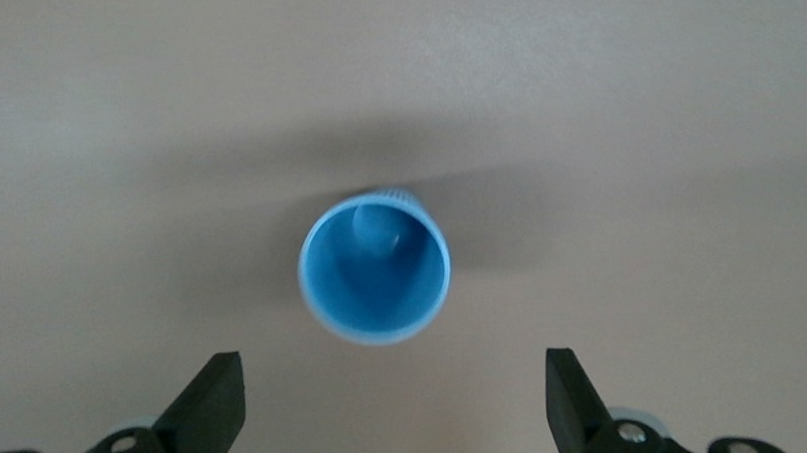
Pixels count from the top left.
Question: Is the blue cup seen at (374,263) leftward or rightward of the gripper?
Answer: Left

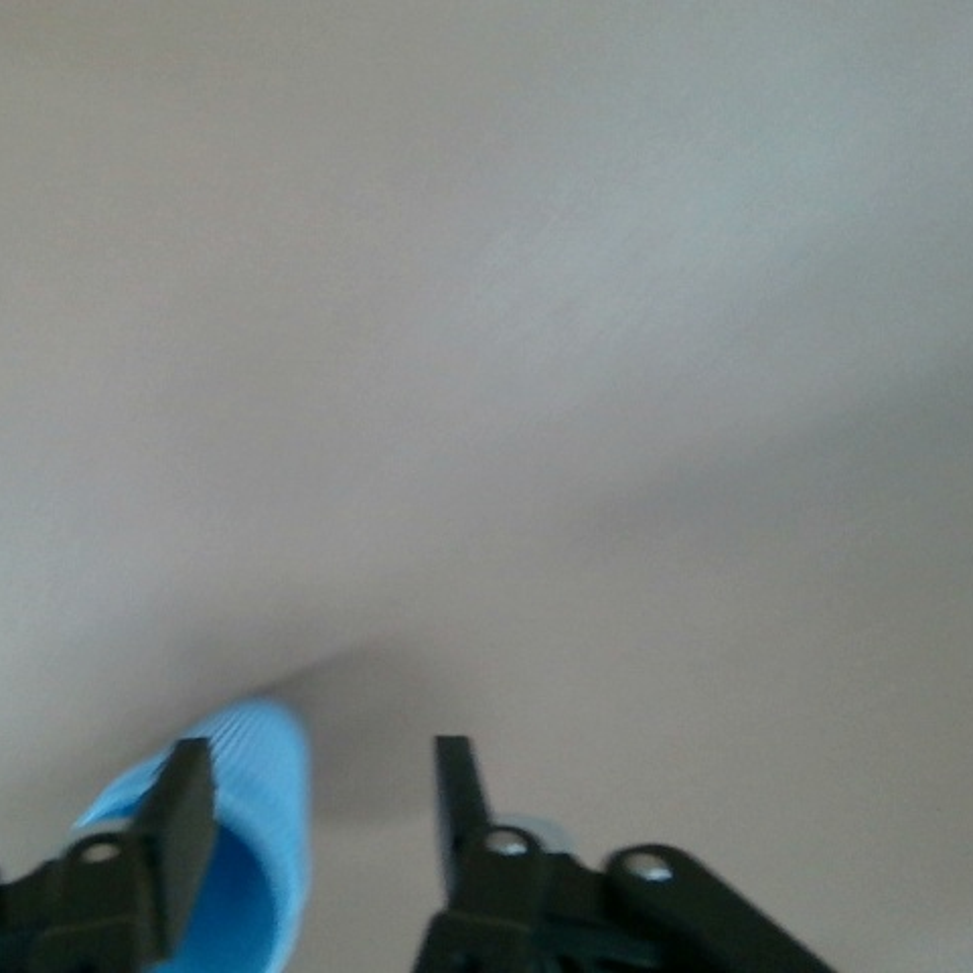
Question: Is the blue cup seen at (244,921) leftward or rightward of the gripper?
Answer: Left

